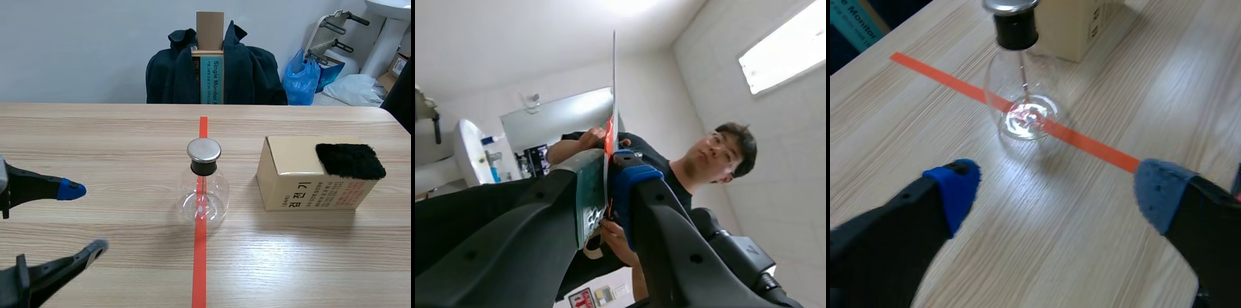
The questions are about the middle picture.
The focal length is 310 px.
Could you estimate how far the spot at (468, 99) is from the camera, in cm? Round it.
It's about 240 centimetres away.

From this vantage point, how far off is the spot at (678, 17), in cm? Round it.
Depth: 213 centimetres.

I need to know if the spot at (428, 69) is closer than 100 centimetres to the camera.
No.

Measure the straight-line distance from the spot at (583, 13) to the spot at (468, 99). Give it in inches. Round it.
Estimated: 48 inches.

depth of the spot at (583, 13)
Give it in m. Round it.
I'd say 1.76 metres.

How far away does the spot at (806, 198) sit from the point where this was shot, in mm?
1823 millimetres from the camera.

